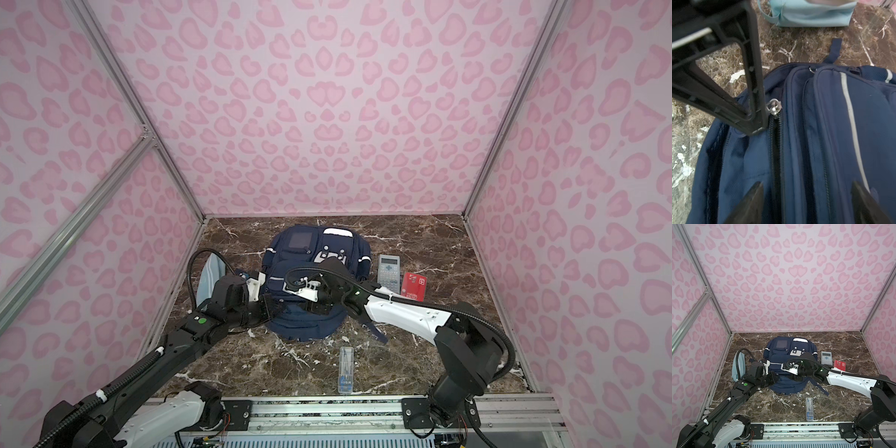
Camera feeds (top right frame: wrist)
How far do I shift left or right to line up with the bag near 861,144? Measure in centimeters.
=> 6.1 centimeters right.
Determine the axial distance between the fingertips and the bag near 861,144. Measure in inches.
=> About 2.4 inches.
